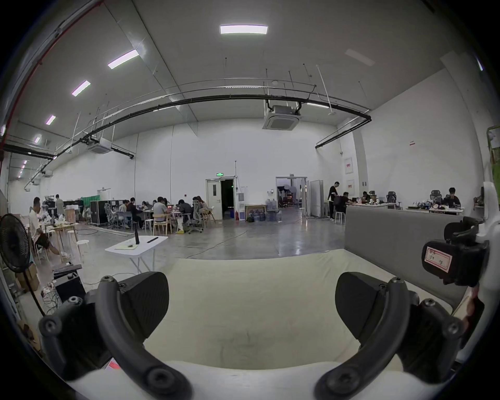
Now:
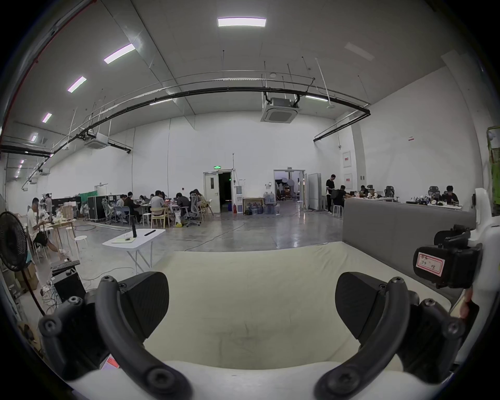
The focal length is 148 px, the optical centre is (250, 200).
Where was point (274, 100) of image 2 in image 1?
[276, 108]
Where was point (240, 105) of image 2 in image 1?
[243, 112]
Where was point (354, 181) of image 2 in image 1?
[356, 187]
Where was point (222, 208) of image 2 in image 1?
[224, 215]
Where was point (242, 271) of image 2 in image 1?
[244, 279]
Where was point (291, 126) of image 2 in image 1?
[293, 133]
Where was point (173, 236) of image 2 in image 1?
[175, 243]
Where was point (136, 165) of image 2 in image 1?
[139, 171]
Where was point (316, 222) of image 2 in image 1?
[319, 229]
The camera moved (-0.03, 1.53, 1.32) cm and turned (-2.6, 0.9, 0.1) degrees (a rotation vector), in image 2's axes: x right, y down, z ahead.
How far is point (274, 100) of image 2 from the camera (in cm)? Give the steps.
Same point in image 1: (276, 108)
Lens distortion: too large to triangulate
Estimated depth: about 339.3 cm
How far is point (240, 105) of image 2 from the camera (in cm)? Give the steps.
Same point in image 1: (243, 112)
Lens distortion: too large to triangulate
Estimated depth: about 635.9 cm
